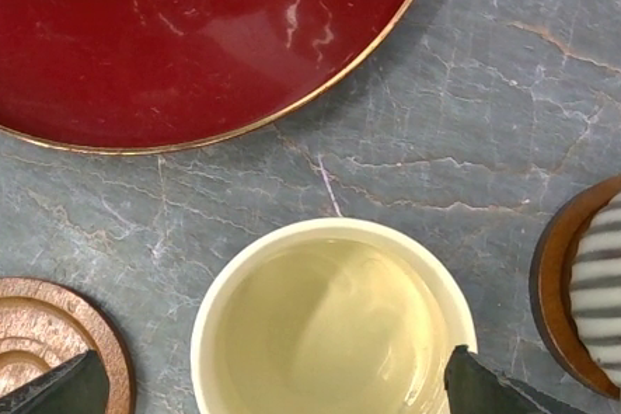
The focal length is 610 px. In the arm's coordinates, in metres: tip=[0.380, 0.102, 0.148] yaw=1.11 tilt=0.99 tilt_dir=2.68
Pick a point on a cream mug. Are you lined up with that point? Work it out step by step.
Cream mug: pixel (331, 323)
Spot straight below the gripper: (277, 361)
Offset right in the image ~ 0.024 m
Offset up in the image ~ 0.016 m
Image right, in the arm's axes = (cos(yaw), sin(yaw)) = (cos(1.11), sin(1.11)) = (0.445, 0.896)
Image up, in the arm's axes = (-sin(yaw), cos(yaw)) = (-0.896, 0.445)
Move = offset right * image right + offset up * image up = 0.024 * (0.445, 0.896) + 0.016 * (-0.896, 0.445) = (-0.004, 0.029) m
Goal = tip + move = (0.380, 0.102) + (-0.004, 0.029) = (0.376, 0.131) m
Distance to move = sqrt((-0.004)**2 + 0.029**2) = 0.029 m
Lined up (within 0.02 m)? 0.029 >= 0.02, so no
